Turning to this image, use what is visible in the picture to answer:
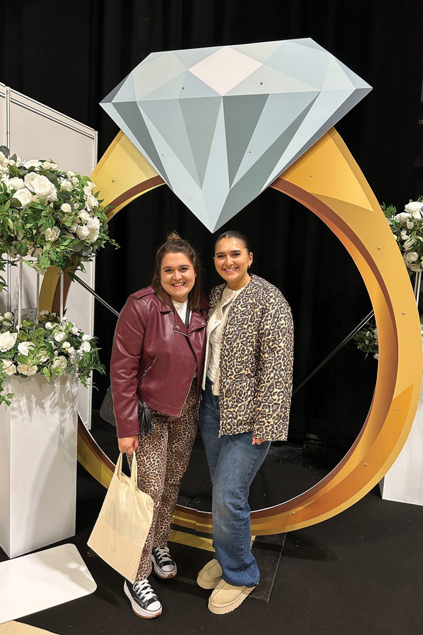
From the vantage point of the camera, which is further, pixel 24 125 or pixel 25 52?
pixel 25 52

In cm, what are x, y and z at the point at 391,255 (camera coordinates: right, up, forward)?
(70, 24, 183)

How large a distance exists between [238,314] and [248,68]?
962 mm

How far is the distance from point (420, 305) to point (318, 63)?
1.63m

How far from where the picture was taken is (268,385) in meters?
1.63

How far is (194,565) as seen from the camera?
209 centimetres

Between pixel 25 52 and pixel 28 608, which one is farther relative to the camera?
pixel 25 52

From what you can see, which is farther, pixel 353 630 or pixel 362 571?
pixel 362 571

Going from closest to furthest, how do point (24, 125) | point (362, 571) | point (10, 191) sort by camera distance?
point (10, 191)
point (362, 571)
point (24, 125)

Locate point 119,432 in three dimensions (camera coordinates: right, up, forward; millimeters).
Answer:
(-340, -428, 1746)

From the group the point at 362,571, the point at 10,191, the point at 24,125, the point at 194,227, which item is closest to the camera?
the point at 10,191

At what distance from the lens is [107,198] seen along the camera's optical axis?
211 centimetres

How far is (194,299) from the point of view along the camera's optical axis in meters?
1.82

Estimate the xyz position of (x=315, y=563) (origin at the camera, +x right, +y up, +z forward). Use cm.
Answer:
(48, -112, 214)

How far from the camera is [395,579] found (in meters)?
2.06

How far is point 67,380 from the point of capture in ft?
7.09

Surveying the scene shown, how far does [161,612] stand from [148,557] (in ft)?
0.67

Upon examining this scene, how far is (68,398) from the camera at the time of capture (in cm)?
219

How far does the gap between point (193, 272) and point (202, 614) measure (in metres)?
1.31

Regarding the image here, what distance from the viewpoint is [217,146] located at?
188cm

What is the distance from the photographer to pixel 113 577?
2000mm

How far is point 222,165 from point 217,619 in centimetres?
176

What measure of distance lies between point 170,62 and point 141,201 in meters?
1.44
